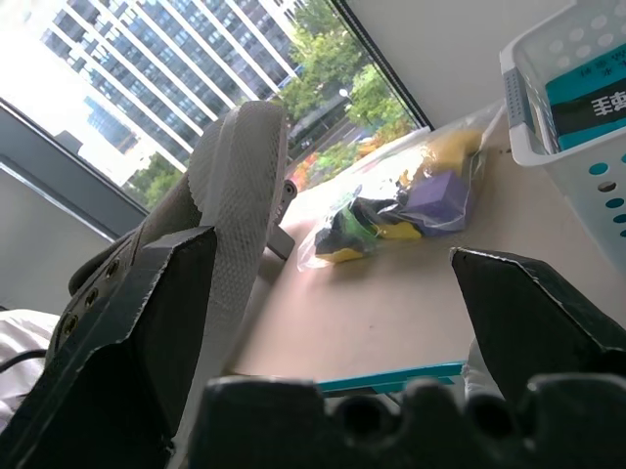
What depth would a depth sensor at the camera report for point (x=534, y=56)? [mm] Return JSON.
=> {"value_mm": 321}
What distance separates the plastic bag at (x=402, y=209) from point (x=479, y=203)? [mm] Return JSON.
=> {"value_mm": 83}
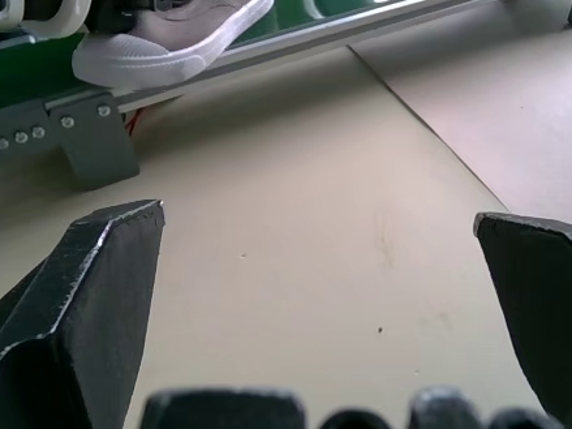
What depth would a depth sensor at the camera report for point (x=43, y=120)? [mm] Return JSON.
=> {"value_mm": 298}
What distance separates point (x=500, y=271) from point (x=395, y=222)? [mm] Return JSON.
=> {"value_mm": 222}
